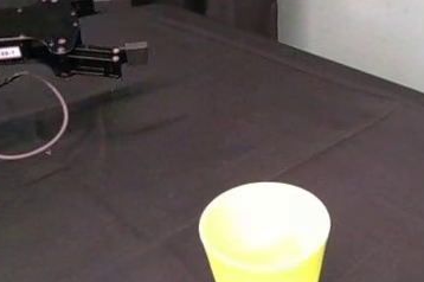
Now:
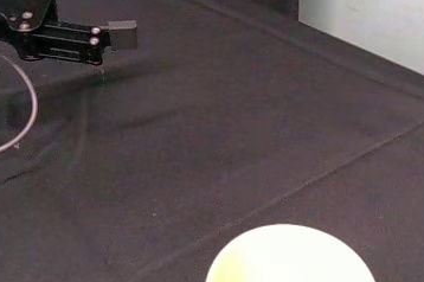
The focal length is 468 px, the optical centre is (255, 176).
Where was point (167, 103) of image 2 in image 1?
[171, 113]
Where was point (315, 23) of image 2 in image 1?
[293, 42]
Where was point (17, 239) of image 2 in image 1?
[60, 220]
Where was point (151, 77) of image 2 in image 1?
[154, 93]
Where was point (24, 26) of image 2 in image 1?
[60, 50]
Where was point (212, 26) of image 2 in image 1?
[203, 49]
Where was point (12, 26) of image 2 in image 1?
[51, 50]
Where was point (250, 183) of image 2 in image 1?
[246, 168]
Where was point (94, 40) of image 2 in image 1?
[115, 58]
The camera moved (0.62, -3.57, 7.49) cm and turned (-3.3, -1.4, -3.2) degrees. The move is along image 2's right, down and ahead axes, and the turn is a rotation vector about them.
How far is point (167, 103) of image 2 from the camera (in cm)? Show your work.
Same point in image 1: (171, 113)
Lens distortion: small
Without the rotation = (171, 113) rotated by (3.3, 1.4, 3.2) degrees = (186, 81)
Shift in y = 81 - 103 = -22 px
Pixels from centre = 81 - 176 = -95 px
Depth = (focal length * move down - pixels from centre * move ahead) / shift = (468 * (-3.57) - (-95) * 7.49) / (-22) = (-1670.76 - (-711.55)) / (-22) = -959.21 / (-22) = 43.6 cm
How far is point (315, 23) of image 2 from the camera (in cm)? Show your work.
Same point in image 1: (293, 42)
Lens distortion: small
Without the rotation = (293, 42) rotated by (3.3, 1.4, 3.2) degrees = (314, 15)
Shift in y = 15 - 23 = -8 px, too small to triangulate
Depth by eye ~ 95.8 cm
